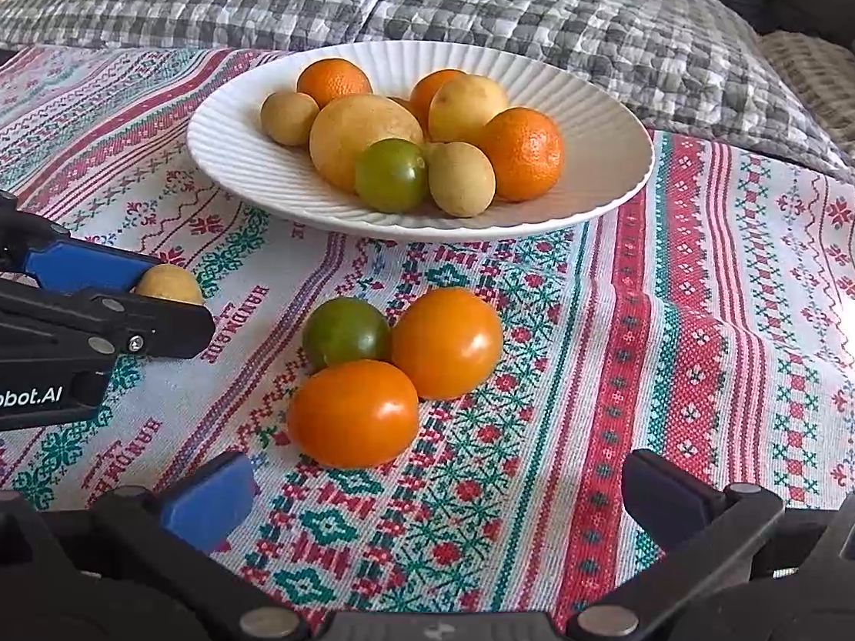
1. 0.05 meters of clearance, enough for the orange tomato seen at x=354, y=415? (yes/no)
yes
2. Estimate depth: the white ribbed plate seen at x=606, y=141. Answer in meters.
The white ribbed plate seen at x=606, y=141 appears at a camera distance of 0.255 meters.
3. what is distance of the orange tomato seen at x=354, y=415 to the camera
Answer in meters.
The depth at the orange tomato seen at x=354, y=415 is 0.145 meters.
